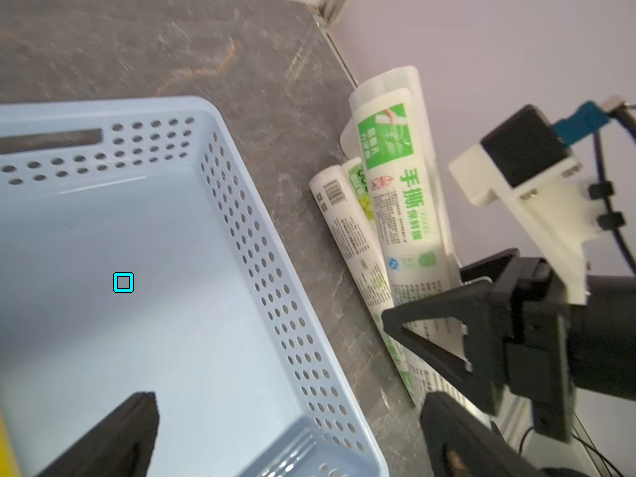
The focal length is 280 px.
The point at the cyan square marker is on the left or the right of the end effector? Left
